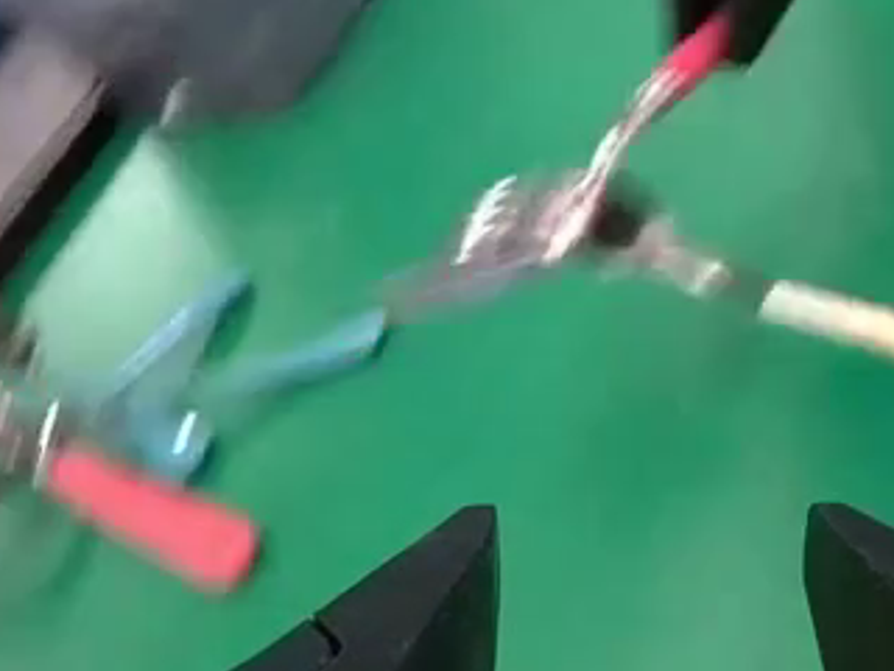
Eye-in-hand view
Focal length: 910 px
Operator: Sideways move to line up with the red handle seen at (199, 535), please. Answer in cm. Answer in JSON. Count right as positive.
Robot: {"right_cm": -13.0}
Operator: How far forward along the tool axis does the red handle seen at (199, 535) sit relative to the gripper's fingertips in cm? Answer in JSON.
Robot: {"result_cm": 16.0}
